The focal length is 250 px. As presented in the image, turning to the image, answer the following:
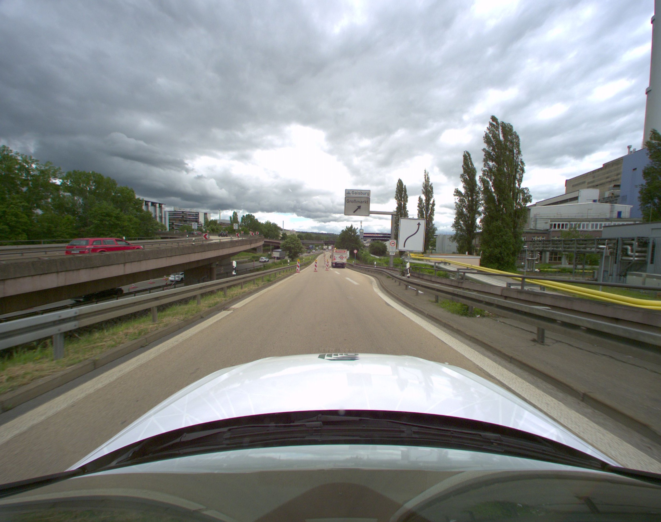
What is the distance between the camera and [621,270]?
1480 inches

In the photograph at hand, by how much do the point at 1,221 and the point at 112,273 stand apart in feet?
168

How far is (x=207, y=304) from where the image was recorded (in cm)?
778

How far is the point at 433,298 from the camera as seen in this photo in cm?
866

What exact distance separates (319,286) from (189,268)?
17.9 m

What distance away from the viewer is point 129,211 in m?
67.1

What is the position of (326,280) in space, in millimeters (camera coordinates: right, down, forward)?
(-664, 1525, 18370)

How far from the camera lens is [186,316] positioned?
6.07 meters

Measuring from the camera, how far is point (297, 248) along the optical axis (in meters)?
68.4

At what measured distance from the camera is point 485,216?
181 feet

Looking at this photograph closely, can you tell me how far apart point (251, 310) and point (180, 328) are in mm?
2028

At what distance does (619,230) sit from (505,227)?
654 inches

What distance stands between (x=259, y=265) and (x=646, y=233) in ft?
231

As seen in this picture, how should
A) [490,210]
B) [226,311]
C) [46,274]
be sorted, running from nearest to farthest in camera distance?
[226,311] < [46,274] < [490,210]

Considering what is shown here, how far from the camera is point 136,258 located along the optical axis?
14127 mm

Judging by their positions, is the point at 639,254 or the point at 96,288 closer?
the point at 96,288

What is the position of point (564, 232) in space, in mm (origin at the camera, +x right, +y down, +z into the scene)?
(57645, -6818, 61996)

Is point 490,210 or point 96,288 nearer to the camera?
point 96,288

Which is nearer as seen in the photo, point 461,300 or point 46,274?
point 461,300

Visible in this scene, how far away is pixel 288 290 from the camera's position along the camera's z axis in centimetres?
1214

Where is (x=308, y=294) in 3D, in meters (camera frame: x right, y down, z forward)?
(-1.19, 1.53, 11.04)

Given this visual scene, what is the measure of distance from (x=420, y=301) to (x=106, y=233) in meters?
66.9

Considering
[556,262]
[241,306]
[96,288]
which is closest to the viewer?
[241,306]
